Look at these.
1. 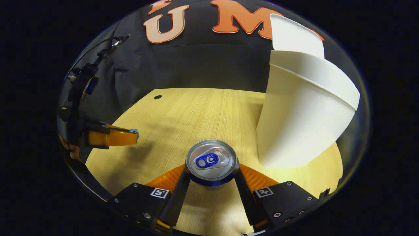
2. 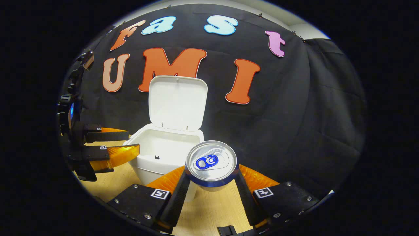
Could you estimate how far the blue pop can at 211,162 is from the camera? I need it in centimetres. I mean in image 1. 10.9
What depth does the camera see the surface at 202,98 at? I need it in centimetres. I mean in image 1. 54.8
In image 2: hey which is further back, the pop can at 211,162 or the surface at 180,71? surface at 180,71
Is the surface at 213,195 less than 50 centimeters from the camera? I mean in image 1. Yes.
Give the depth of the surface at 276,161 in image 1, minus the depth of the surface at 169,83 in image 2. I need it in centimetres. -8.7
